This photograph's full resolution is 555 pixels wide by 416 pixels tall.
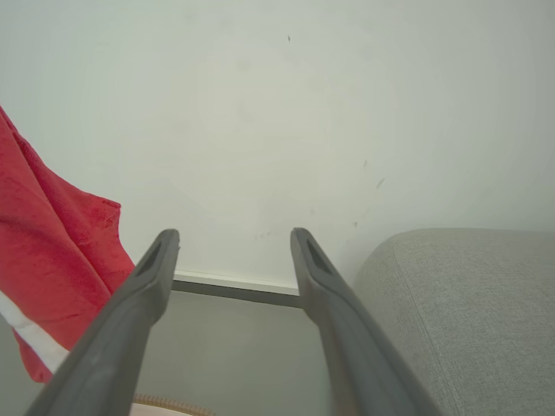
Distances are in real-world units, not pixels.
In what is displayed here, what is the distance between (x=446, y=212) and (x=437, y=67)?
0.251 m

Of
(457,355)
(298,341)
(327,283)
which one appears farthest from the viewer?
(298,341)

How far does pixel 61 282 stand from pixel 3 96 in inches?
27.15

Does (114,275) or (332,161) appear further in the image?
(332,161)

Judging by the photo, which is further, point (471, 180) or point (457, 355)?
point (471, 180)

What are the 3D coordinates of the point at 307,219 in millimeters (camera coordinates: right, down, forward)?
(62, 24, 602)

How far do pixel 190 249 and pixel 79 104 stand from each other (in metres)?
0.400

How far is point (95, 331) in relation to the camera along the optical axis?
6.2 cm

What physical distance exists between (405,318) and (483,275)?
98mm

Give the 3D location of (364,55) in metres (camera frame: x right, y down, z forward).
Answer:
(0.135, -0.239, 0.474)

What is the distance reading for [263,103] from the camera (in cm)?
52.1

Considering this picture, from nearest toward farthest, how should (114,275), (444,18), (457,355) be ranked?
1. (114,275)
2. (457,355)
3. (444,18)

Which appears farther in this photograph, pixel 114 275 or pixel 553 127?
pixel 553 127

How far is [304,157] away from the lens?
551 millimetres

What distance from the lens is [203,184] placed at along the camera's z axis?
23.69 inches

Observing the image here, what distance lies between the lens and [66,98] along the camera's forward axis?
56.3 centimetres

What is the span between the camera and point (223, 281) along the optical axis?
0.699m

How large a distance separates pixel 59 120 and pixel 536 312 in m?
0.844

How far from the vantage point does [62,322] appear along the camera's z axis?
17.6cm

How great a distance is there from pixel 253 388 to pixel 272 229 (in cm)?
32.6

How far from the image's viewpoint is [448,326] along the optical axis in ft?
0.906

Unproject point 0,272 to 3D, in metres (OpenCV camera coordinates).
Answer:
(-0.182, 0.042, 0.159)

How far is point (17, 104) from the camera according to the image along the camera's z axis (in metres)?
0.581
